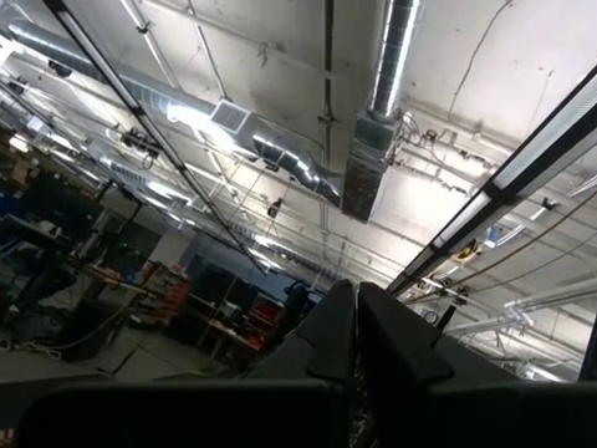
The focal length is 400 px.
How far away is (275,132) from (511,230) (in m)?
2.28

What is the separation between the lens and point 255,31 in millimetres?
2936

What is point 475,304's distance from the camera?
4767 mm

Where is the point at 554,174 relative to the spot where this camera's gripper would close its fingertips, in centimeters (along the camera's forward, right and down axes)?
(171.3, 118.7, -25.1)

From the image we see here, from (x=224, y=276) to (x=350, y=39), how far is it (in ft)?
12.02

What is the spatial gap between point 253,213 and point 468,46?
3.83 metres

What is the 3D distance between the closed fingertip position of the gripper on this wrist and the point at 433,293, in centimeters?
516.0

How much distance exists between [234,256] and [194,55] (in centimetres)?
277.2

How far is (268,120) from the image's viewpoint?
12.764ft

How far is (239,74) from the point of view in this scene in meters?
3.48

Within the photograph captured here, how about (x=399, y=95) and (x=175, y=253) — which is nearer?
(x=399, y=95)

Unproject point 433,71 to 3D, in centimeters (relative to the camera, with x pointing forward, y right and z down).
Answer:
(241.0, 82.4, -92.7)

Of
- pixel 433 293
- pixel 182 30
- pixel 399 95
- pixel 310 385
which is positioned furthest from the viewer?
pixel 433 293

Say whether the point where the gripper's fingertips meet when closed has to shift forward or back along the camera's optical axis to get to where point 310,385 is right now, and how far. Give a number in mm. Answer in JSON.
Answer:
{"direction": "back", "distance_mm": 74}

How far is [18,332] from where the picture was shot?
368.0 cm

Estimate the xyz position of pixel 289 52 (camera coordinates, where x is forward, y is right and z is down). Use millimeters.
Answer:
(2942, -64, -1243)

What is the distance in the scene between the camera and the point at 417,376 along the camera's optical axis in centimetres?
5.9

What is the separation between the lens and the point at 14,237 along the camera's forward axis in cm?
385.0

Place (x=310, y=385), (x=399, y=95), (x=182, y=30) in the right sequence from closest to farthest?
(x=310, y=385)
(x=399, y=95)
(x=182, y=30)

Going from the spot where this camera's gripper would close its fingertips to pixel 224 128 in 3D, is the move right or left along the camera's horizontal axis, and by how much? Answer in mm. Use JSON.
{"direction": "left", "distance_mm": 687}

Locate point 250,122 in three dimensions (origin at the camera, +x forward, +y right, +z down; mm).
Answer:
(3731, -433, -927)

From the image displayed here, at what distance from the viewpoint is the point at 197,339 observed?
521.3 centimetres

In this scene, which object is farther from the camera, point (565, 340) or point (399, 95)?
point (565, 340)

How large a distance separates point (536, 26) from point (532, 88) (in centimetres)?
38.8

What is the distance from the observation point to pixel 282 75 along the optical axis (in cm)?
320.7

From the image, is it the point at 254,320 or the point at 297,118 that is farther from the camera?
the point at 254,320

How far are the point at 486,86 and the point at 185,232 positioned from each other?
4.33m
